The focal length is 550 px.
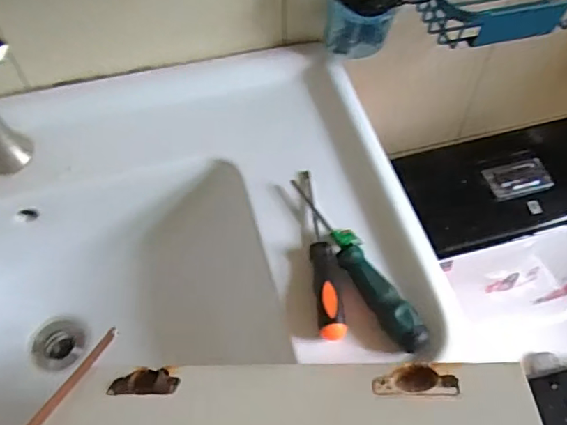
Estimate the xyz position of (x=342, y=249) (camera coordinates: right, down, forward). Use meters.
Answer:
(0.055, 0.035, 0.512)

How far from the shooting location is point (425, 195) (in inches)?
27.16

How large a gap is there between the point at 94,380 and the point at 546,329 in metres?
0.775

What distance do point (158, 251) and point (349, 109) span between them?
26.7cm

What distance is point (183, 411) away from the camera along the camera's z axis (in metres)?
0.444

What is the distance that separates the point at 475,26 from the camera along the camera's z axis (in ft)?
1.813

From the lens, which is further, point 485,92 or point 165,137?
point 485,92

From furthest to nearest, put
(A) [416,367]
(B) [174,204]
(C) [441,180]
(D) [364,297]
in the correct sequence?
(C) [441,180] → (B) [174,204] → (D) [364,297] → (A) [416,367]

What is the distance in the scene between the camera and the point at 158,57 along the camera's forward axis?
2.069ft

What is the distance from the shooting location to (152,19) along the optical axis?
603 millimetres

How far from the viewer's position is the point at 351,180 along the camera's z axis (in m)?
0.570

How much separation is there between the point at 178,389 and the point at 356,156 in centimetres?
29.1

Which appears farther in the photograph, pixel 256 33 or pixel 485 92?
pixel 485 92

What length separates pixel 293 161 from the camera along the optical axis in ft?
1.926

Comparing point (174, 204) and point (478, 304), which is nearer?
point (174, 204)

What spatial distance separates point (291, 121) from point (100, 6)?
0.232 metres

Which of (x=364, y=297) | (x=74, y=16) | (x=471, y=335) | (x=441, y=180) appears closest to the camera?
(x=364, y=297)

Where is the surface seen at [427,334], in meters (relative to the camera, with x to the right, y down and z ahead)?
(0.121, 0.102, 0.462)

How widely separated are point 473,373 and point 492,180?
14.34 inches

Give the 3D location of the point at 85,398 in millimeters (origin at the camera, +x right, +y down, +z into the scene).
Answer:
(-164, 155, 454)

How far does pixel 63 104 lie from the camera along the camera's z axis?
58.3 cm

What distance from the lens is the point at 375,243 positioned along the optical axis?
0.530m

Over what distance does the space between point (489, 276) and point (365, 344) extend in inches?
22.03
